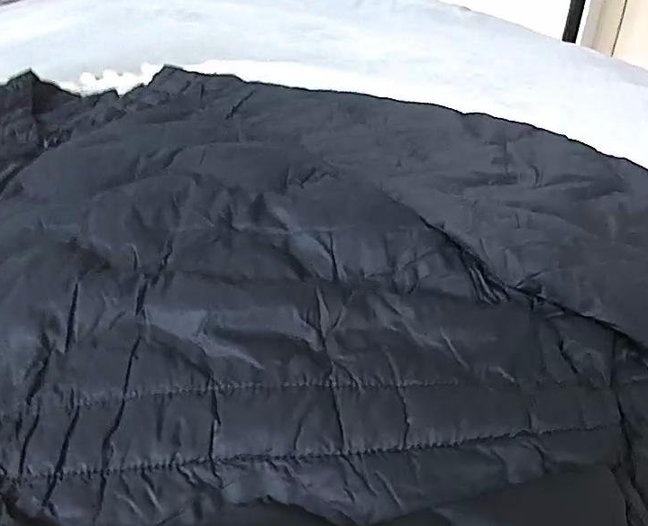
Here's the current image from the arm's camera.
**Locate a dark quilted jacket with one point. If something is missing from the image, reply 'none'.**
x=236, y=311

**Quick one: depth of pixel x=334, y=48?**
67.7 cm

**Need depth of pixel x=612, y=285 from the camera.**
24.7 cm

